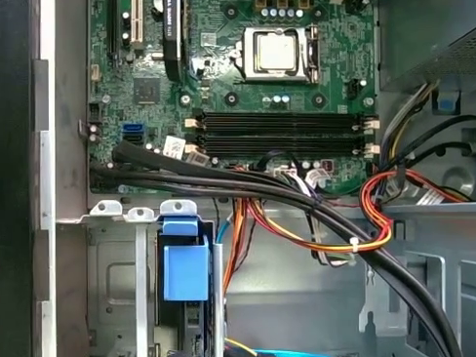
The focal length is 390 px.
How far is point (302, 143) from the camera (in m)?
0.323
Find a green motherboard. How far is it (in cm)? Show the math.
Position in the image: (134, 95)
Opposite edges: (90, 69), (376, 69)
Span in pixels = 376 - 90 = 286 px
Real span ≈ 24.5 cm
Distance from the camera = focal length × real span / span in pixels = 390 × 24.5 / 286 = 33.4 cm
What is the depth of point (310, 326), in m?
0.347
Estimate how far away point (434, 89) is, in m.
0.337
